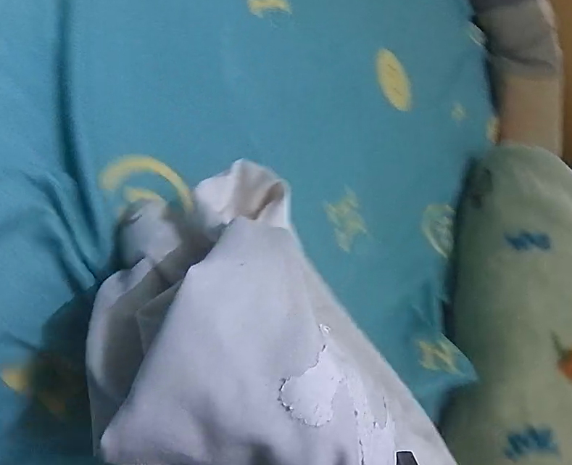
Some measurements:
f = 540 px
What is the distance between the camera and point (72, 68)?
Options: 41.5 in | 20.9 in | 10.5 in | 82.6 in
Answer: 10.5 in
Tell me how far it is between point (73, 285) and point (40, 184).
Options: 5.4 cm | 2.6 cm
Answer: 5.4 cm
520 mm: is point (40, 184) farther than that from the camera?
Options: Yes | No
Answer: No
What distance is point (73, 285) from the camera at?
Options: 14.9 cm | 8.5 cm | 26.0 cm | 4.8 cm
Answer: 26.0 cm
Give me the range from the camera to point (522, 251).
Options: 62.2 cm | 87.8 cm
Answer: 62.2 cm
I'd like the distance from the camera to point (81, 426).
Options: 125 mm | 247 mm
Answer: 247 mm
